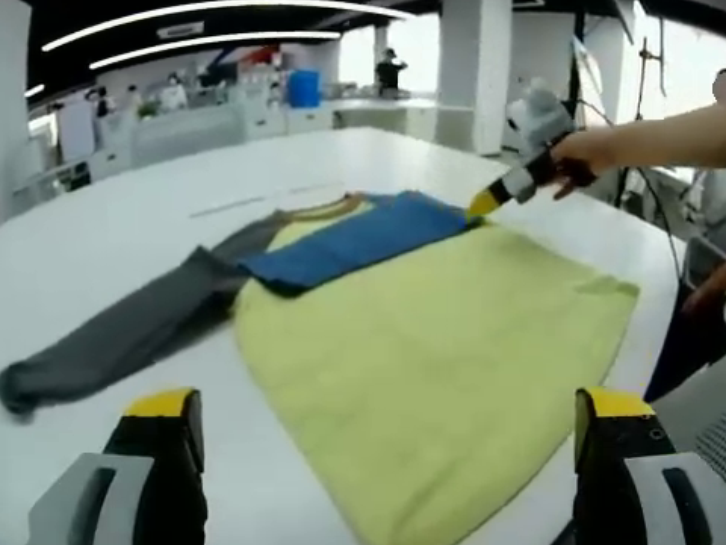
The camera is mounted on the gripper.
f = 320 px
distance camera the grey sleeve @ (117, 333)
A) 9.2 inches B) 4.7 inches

A

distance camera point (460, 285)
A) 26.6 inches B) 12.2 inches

B

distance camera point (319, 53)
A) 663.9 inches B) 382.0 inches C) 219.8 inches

C

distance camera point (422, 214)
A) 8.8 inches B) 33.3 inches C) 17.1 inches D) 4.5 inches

C

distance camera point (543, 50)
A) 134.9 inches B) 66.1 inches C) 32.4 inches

A

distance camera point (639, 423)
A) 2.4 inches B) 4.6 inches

A

